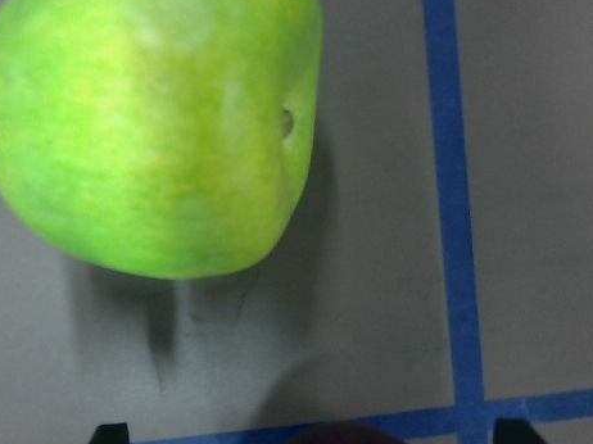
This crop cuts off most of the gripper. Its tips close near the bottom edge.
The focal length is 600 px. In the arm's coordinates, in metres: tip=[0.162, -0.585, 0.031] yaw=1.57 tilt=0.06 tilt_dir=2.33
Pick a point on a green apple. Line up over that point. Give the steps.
Green apple: at (150, 58)
Where the gripper would land: (307, 433)
Offset right in the picture: about -0.030 m
Offset up in the picture: about 0.091 m
Picture right, in the arm's axes = (cos(yaw), sin(yaw)) = (cos(1.57), sin(1.57)) = (0.001, 1.000)
Picture up, in the arm's axes = (-sin(yaw), cos(yaw)) = (-1.000, 0.001)
Move = offset right * picture right + offset up * picture up = -0.030 * (0.001, 1.000) + 0.091 * (-1.000, 0.001) = (-0.091, -0.030) m
New position = tip + move = (0.162, -0.585) + (-0.091, -0.030) = (0.071, -0.615) m
Length of the move = sqrt((-0.091)^2 + (-0.030)^2) = 0.096 m
Lined up already (within 0.02 m)? 0.096 >= 0.02, so no
